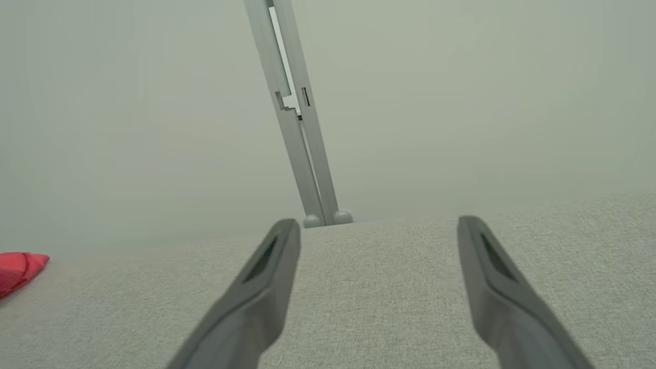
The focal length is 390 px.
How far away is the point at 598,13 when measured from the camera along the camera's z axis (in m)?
0.608

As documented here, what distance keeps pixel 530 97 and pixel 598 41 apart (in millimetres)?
135

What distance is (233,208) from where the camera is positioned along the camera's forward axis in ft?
2.828

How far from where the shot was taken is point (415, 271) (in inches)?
13.88

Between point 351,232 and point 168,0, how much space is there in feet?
1.812

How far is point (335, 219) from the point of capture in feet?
2.733

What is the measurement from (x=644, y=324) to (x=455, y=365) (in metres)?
0.132

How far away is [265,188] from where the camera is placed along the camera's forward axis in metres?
0.833

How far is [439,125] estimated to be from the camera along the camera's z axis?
28.36 inches

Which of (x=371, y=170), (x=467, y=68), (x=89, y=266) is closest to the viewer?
(x=89, y=266)

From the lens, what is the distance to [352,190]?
2.641ft

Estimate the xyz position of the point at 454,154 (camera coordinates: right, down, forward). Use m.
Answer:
(0.241, -0.057, 0.735)

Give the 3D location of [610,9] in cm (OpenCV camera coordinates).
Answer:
(45.9, -28.6, 60.2)

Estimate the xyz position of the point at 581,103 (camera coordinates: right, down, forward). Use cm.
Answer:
(44.9, -14.5, 66.2)

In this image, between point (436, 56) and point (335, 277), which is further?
point (436, 56)

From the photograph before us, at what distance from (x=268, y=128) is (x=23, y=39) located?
1.636ft

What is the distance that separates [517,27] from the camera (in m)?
0.637

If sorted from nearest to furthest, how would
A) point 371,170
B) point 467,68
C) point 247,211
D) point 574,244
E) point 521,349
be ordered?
1. point 521,349
2. point 574,244
3. point 467,68
4. point 371,170
5. point 247,211

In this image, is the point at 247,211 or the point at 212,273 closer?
the point at 212,273

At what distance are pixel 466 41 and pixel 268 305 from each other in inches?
26.88

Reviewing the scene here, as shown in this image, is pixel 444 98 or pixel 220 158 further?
pixel 220 158

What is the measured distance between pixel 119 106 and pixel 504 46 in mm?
735

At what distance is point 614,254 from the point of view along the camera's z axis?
1.032 ft
